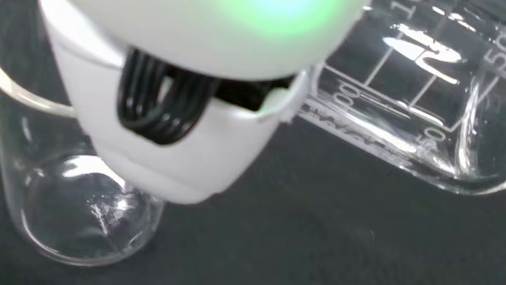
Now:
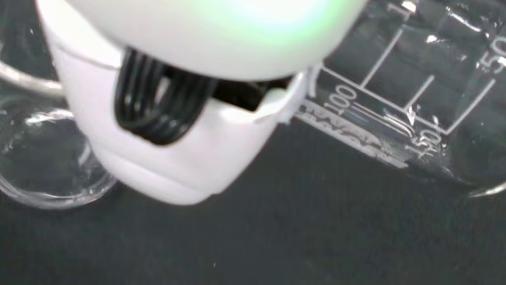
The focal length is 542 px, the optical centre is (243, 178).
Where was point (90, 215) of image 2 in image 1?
[125, 270]
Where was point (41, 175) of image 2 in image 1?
[75, 228]
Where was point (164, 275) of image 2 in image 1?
out of view
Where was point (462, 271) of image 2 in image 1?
out of view
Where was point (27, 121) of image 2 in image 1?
[62, 174]
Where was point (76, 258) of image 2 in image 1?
out of view
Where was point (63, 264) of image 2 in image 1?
out of view
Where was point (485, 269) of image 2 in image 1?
out of view
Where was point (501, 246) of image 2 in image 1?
out of view
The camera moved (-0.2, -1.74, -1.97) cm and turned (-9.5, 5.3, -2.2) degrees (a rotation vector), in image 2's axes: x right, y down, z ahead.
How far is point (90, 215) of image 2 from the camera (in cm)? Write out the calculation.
In image 1: (125, 270)
Lens distortion: small
Without the rotation = (125, 270) rotated by (9.5, -5.3, 2.2) degrees = (71, 175)
Disparity in y = 175 − 215 = -40 px
Pixels from centre = 175 − 178 = -3 px
Depth = (focal length × move down − pixels from centre × move ahead) ÷ disparity = (542 × (-1.74) − (-3) × (-1.97)) ÷ (-40) = (-943.08 − 5.91) ÷ (-40) = -948.99 ÷ (-40) = 23.7 cm
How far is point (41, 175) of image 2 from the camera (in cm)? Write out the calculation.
In image 1: (75, 228)
Lens distortion: small
Without the rotation = (75, 228) rotated by (9.5, -5.3, 2.2) degrees = (18, 130)
Disparity in y = 130 − 175 = -45 px
Pixels from centre = 130 − 178 = -48 px
Depth = (focal length × move down − pixels from centre × move ahead) ÷ disparity = (542 × (-1.74) − (-48) × (-1.97)) ÷ (-45) = (-943.08 − 94.56) ÷ (-45) = -1037.64 ÷ (-45) = 23.1 cm
